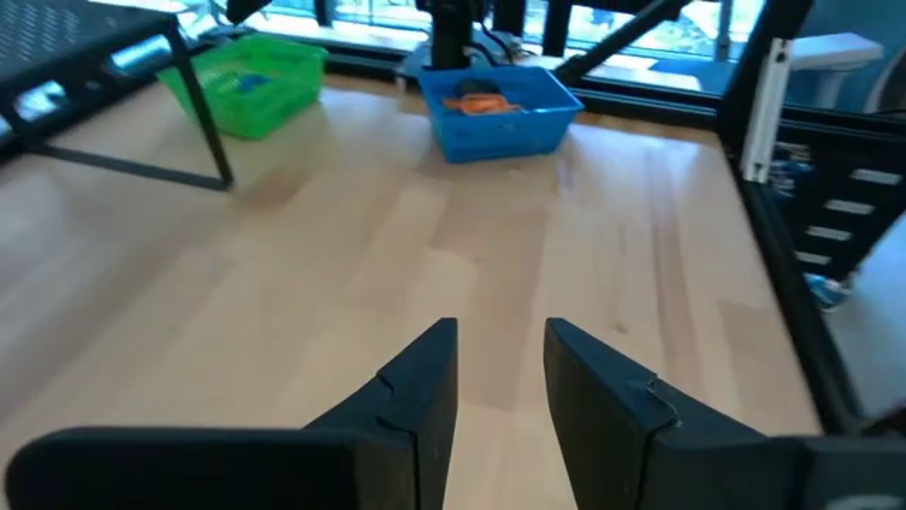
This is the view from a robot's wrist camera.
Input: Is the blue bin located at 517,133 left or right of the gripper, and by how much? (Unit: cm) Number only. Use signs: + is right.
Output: +5.0
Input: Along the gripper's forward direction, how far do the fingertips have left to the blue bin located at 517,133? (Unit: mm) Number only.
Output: 390
